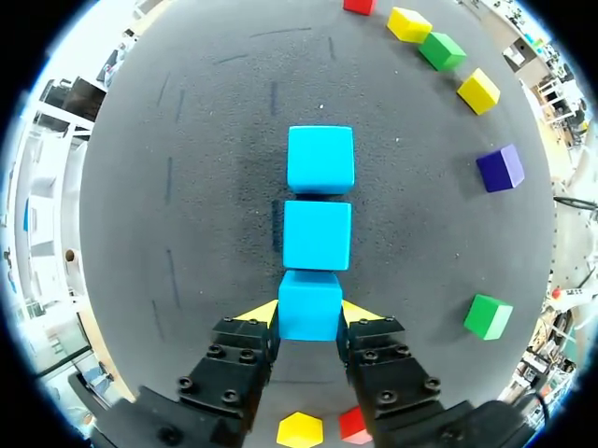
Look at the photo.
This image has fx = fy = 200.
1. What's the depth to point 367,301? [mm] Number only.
115
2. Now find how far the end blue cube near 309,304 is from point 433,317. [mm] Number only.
100
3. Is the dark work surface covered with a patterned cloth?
No, the dark work surface is not covered with a cloth.
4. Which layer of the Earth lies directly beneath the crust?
The mantle
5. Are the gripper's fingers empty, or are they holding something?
The fingers are holding a light blue cube.
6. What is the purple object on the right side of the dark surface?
It is a purple block.
